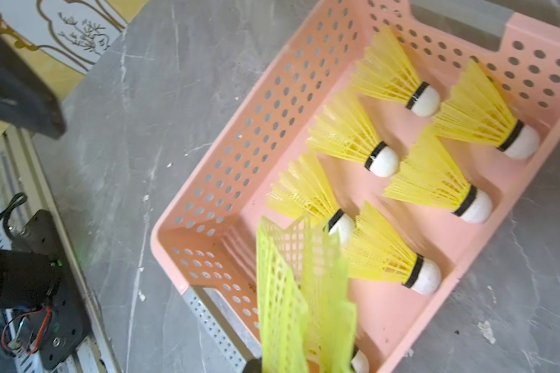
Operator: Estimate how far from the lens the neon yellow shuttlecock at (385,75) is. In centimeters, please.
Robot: It's 30.6 centimeters away.
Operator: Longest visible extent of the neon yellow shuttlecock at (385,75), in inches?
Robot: That's around 2.7 inches.
